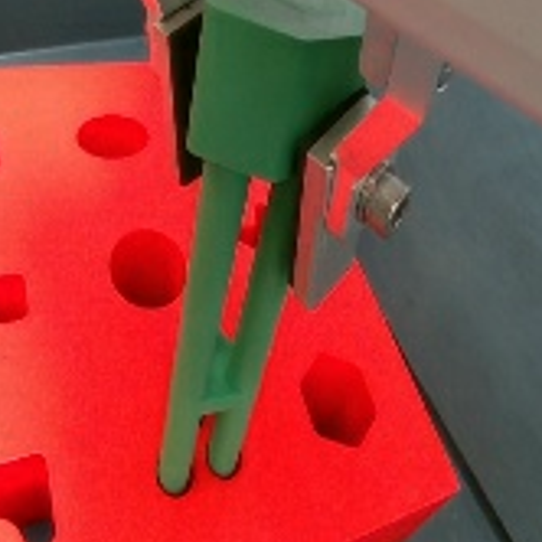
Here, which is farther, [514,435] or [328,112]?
[514,435]

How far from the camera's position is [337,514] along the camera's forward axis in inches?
7.78

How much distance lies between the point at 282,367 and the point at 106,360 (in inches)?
2.97

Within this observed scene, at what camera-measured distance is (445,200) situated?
314 millimetres

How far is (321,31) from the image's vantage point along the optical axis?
11.1 cm

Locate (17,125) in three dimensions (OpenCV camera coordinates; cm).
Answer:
(-12.8, -5.5, 25.1)

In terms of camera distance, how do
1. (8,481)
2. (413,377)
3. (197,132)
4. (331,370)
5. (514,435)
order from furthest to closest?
(413,377) → (514,435) → (331,370) → (8,481) → (197,132)

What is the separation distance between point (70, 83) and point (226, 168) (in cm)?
19.4

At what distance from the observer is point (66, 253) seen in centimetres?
22.1

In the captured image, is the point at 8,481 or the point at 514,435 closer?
the point at 8,481

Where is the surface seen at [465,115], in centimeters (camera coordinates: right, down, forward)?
(11.6, -6.9, 31.8)

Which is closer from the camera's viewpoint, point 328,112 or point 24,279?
point 328,112

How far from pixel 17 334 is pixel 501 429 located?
0.242m

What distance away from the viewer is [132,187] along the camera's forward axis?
252 millimetres

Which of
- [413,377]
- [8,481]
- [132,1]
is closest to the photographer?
[8,481]

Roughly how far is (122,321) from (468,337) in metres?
0.192

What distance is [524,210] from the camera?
0.961 feet

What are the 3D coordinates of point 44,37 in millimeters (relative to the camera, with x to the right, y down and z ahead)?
(-163, -126, 359)

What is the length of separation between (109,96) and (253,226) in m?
0.099

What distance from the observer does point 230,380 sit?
0.171 meters

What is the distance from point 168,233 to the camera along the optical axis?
0.244m

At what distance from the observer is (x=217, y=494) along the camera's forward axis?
0.614ft

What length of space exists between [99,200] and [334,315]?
12.1cm
